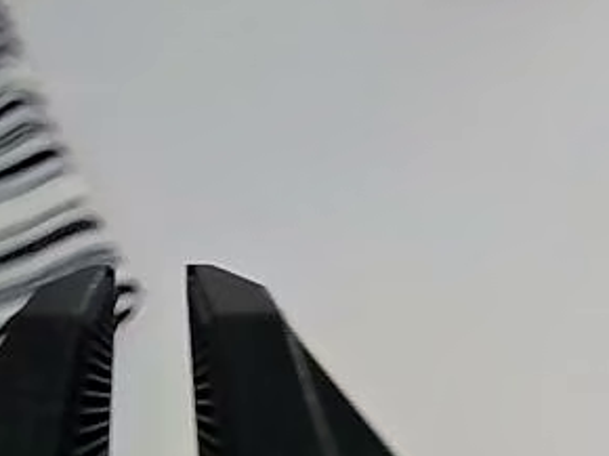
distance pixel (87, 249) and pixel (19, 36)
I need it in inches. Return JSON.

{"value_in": 2.5}

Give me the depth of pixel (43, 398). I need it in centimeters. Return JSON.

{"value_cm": 6.0}

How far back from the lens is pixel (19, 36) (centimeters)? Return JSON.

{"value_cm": 15.7}

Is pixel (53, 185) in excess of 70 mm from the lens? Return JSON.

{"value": true}

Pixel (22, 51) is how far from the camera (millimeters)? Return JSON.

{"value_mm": 155}

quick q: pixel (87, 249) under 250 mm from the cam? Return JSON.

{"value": true}

